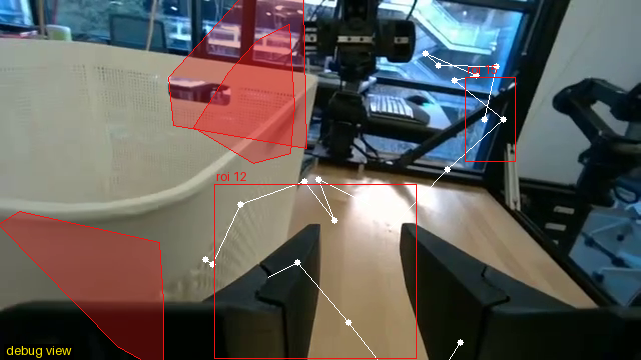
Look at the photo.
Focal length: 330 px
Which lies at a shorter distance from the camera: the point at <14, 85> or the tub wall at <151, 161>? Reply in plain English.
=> The point at <14, 85> is nearer.
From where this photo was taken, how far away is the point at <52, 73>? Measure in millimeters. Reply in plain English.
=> Looks like 356 mm.
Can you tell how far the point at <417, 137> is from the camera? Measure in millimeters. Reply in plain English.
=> It's 1032 mm away.
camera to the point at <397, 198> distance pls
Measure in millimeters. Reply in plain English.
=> 642 mm.
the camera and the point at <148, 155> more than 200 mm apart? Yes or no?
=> yes
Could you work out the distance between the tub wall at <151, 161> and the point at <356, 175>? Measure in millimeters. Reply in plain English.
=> Approximately 418 mm.
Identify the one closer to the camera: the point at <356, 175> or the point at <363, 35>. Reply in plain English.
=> It looks like the point at <363, 35> is nearer.
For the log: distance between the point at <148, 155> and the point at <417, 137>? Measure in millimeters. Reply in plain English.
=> I'd say 802 mm.
